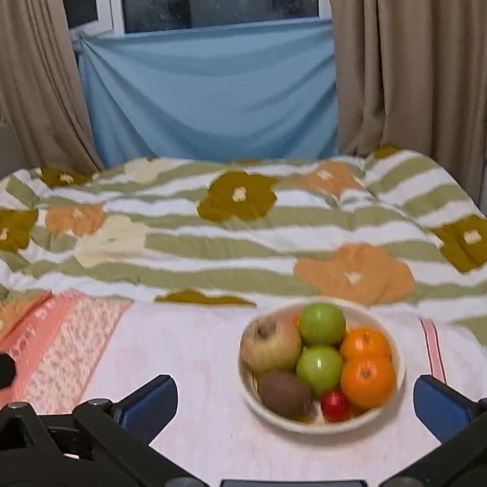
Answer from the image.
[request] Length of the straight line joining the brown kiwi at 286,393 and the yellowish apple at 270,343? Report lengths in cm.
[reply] approx 6.2 cm
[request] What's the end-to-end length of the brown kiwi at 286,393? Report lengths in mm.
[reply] 70 mm or so.
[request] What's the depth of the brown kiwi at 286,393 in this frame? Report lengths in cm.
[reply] About 38.4 cm.
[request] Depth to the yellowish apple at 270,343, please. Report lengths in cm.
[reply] Maybe 41.6 cm.
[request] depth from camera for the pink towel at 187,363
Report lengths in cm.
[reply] 47.8 cm.
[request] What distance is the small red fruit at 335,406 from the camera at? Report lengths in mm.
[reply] Approximately 389 mm.
